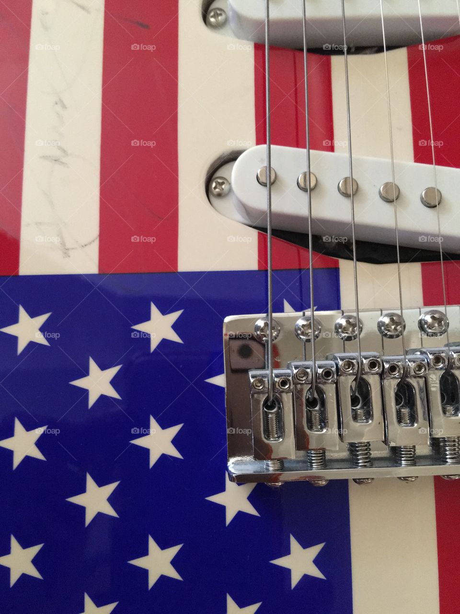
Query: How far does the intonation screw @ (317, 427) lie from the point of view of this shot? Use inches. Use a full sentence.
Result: The intonation screw @ (317, 427) is at a depth of 6.7 in.
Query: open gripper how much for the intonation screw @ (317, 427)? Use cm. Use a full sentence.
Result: The span of the intonation screw @ (317, 427) from edge to edge is 0.4 cm.
